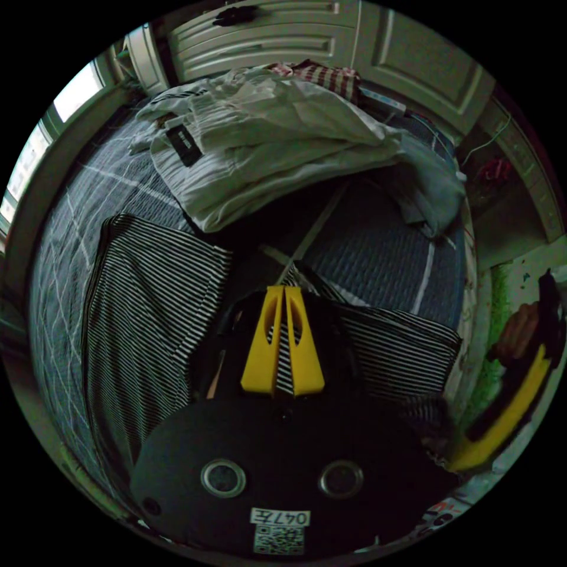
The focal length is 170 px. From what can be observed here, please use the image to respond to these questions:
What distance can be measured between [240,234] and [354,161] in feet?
0.825

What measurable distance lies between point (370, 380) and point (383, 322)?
10.2 cm

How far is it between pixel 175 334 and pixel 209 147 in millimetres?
300

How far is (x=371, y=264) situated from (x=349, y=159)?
0.647 ft

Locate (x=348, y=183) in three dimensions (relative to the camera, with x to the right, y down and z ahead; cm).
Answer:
(14.3, -24.1, 32.1)

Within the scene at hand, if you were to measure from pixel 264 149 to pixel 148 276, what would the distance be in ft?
1.057

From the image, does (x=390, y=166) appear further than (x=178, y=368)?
Yes

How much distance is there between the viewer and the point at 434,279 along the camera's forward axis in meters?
0.277

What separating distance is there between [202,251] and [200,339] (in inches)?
5.97

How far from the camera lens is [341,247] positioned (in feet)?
0.953

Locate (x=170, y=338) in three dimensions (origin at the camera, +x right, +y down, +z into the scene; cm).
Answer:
(-19.5, 8.5, 23.5)

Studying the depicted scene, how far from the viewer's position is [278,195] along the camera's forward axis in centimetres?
23.4

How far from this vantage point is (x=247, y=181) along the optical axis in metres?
0.204

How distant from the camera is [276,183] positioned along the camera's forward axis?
21.7 cm

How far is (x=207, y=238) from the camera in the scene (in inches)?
10.45

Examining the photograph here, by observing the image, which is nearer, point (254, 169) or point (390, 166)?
point (254, 169)

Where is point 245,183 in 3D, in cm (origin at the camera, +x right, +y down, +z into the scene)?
(-5.7, -14.9, 20.7)

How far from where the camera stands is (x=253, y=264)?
283mm

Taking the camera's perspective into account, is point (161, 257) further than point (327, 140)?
Yes

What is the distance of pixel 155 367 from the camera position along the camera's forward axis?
0.241 metres

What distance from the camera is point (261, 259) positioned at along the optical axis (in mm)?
285
